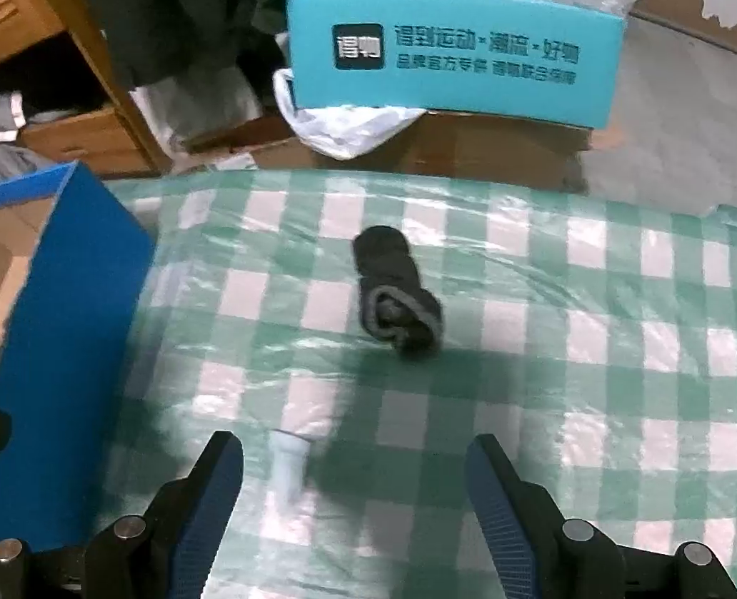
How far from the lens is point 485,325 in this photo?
28.5cm

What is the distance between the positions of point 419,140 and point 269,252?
268mm

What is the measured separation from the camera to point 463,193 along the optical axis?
31.0 cm

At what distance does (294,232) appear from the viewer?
1.043ft

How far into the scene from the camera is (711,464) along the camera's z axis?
8.76 inches

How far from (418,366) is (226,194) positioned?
198 mm

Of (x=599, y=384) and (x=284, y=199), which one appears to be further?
(x=284, y=199)

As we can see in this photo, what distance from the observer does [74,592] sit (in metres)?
0.054

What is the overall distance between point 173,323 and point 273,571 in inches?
7.08

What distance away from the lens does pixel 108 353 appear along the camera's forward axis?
27.6cm

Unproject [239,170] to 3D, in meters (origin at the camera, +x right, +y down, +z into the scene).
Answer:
(-0.104, -0.106, 0.339)

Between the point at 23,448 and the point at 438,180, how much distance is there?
0.330 metres

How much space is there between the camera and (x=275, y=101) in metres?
0.788

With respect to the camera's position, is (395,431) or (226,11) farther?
(226,11)

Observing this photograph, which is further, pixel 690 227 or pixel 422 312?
pixel 690 227

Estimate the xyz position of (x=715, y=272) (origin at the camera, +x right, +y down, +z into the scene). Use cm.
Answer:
(27.3, -2.7, 26.7)

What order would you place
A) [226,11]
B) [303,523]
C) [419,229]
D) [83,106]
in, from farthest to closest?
[83,106]
[226,11]
[419,229]
[303,523]

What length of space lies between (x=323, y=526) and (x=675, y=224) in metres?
0.333

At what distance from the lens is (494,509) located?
8.9 cm

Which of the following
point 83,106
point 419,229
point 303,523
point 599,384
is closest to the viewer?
point 303,523

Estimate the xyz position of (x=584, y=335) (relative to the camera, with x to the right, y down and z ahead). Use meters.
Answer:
(0.147, 0.023, 0.274)

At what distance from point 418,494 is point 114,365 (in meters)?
0.231

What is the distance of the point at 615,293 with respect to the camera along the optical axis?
0.914 feet
